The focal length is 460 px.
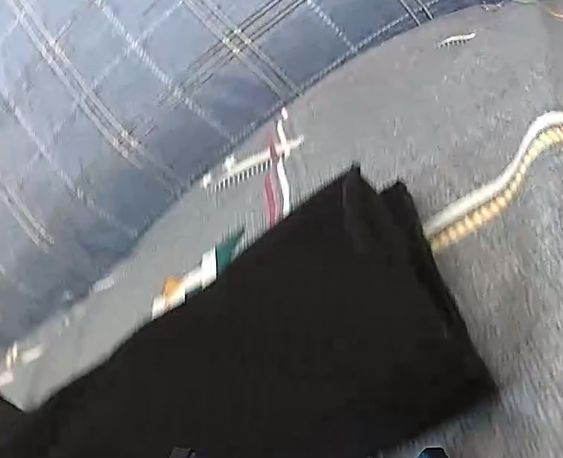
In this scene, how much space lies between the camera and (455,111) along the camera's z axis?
229mm

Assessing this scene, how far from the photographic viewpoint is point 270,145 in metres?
0.387

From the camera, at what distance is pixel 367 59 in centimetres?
41.1

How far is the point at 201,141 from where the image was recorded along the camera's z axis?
47.4 cm

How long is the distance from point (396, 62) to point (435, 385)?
0.323 m

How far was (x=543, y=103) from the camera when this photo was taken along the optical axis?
18.5 cm

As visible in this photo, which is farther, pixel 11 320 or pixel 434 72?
pixel 11 320

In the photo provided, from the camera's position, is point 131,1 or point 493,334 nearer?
point 493,334

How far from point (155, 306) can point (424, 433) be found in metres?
0.214

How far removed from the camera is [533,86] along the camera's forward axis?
201mm

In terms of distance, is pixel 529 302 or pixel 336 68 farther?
pixel 336 68

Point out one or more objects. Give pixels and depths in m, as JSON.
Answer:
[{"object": "blue plaid pillow", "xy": [224, 1], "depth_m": 0.431}]

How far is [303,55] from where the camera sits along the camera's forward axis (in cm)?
43.8

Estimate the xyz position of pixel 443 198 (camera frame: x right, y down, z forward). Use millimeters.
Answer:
(66, -14, 182)

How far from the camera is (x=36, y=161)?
1.604 feet

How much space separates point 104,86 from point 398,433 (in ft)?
1.535

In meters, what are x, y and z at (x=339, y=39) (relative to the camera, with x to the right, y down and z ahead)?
(0.054, -0.192, 0.429)

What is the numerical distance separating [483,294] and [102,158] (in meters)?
0.444
